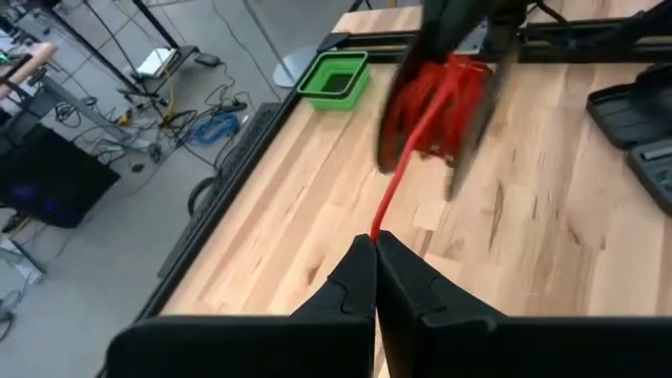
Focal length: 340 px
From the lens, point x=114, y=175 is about 2.35 m away.
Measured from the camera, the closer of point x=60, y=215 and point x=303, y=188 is point x=303, y=188.
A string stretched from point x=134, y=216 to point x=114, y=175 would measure 0.53 m.
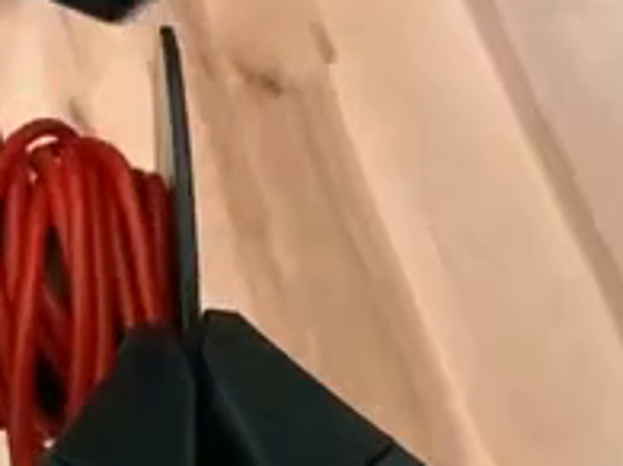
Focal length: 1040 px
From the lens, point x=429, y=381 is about 0.31 m away.
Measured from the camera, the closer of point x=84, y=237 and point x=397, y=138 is point x=84, y=237.
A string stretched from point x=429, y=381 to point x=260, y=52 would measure 0.14 m.
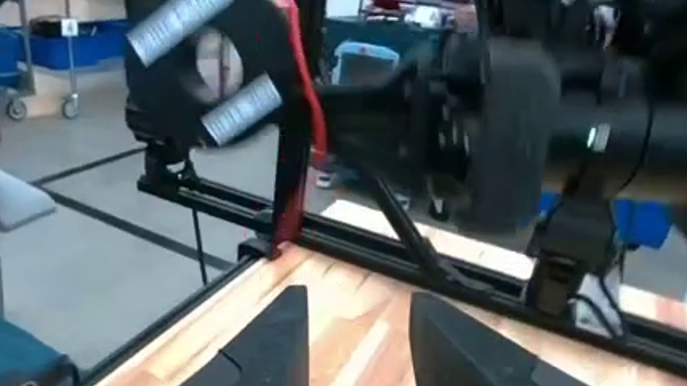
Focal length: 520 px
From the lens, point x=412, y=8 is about 2.43 m away.
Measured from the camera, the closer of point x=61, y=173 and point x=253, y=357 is point x=253, y=357.
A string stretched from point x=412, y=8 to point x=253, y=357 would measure 2.53 m.
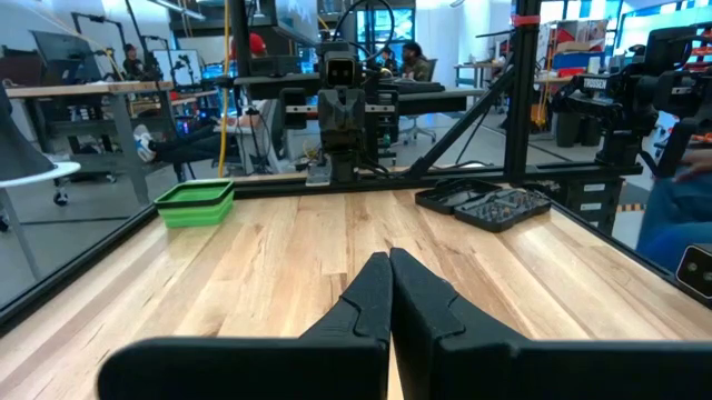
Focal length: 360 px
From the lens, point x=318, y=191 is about 0.77 m away.
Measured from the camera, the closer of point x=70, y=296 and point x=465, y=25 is point x=70, y=296.
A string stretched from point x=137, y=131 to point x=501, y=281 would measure 3.15 m.
